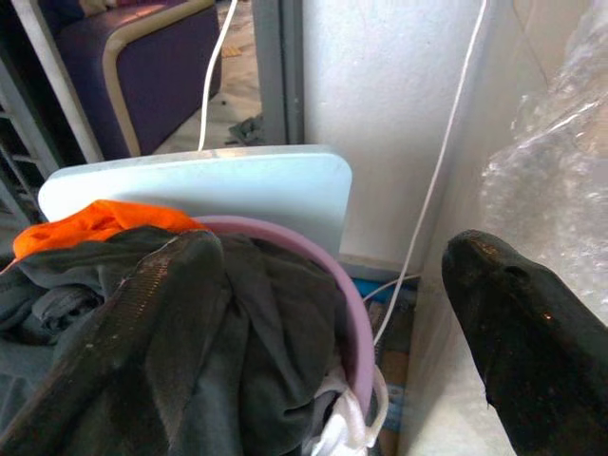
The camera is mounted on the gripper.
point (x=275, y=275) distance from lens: 31 centimetres
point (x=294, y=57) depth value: 67 centimetres
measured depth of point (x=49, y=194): 44 centimetres
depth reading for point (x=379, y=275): 105 centimetres
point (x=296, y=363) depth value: 25 centimetres
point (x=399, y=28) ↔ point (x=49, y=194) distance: 58 centimetres
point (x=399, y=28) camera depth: 65 centimetres
